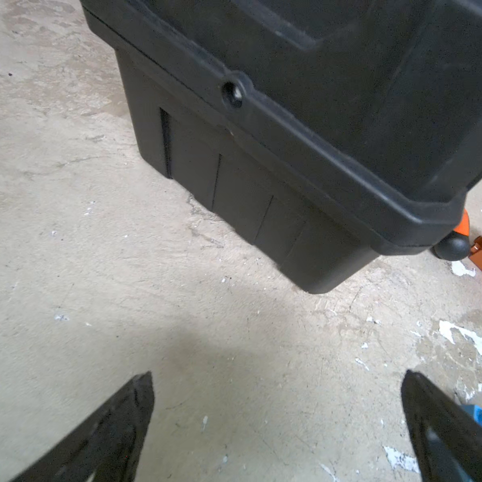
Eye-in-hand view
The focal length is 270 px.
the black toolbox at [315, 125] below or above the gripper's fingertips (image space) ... above
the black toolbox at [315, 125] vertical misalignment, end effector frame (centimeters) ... up: 7.6
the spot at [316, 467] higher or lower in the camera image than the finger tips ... lower
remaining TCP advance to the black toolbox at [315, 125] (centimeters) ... 5.2
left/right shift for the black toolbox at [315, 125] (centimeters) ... right: 1.3
